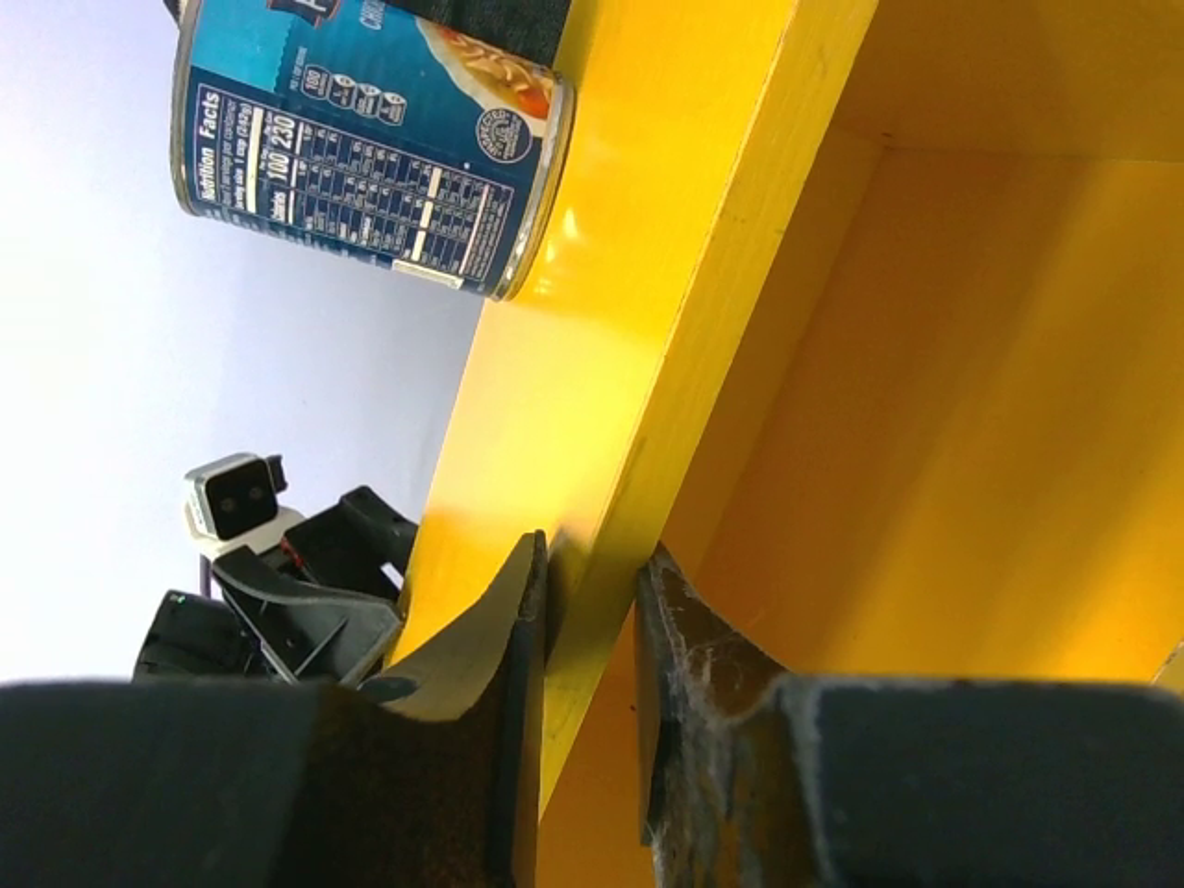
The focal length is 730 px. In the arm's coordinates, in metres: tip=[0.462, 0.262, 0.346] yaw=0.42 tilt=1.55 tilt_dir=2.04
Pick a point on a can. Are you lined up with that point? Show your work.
Can: pixel (352, 128)
Where the gripper would land if lowered vertically: (1117, 656)
Offset right in the image ≈ -0.018 m
Offset up in the image ≈ 0.139 m
Image right, in the arm's axes = (cos(yaw), sin(yaw)) = (cos(0.42), sin(0.42)) = (0.913, 0.408)
Image up, in the arm's axes = (-sin(yaw), cos(yaw)) = (-0.408, 0.913)
Move = offset right × image right + offset up × image up = -0.018 × (0.913, 0.408) + 0.139 × (-0.408, 0.913) = (-0.073, 0.120) m
New position = tip + move = (0.462, 0.262) + (-0.073, 0.120) = (0.389, 0.382) m
Distance to move = √((-0.073)² + 0.120²) = 0.140 m
Lined up (within 0.02 m)? 0.140 ≥ 0.02, so no
